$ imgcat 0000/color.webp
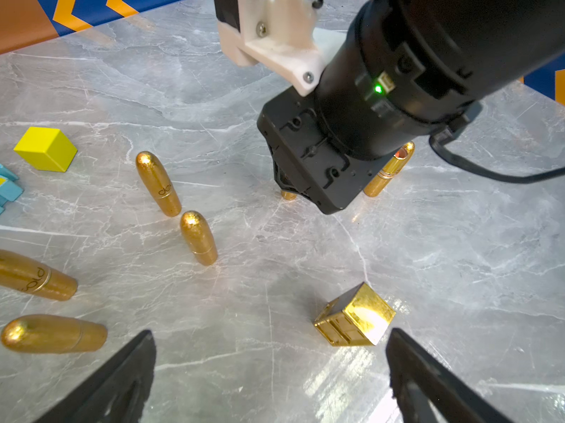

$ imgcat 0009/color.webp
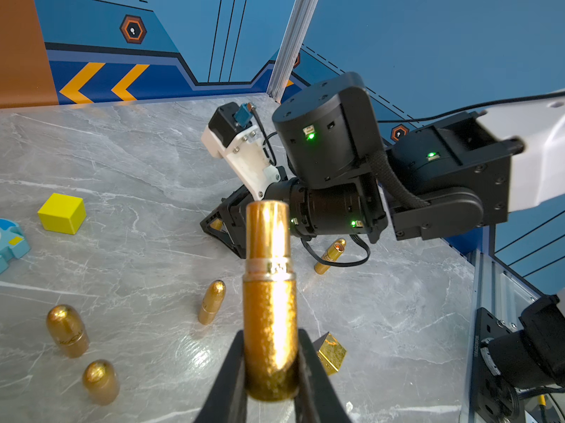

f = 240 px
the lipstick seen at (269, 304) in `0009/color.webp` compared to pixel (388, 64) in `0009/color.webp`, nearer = The lipstick seen at (269, 304) in `0009/color.webp`
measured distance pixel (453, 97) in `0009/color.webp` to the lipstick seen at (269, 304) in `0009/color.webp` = 66.4 cm
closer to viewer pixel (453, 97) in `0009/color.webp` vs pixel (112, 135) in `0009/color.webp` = Pixel (112, 135) in `0009/color.webp`
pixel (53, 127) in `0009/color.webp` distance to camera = 34.8 cm
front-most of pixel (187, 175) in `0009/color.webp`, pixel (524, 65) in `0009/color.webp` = Pixel (187, 175) in `0009/color.webp`
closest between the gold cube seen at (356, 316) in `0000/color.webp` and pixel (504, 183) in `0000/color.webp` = The gold cube seen at (356, 316) in `0000/color.webp`
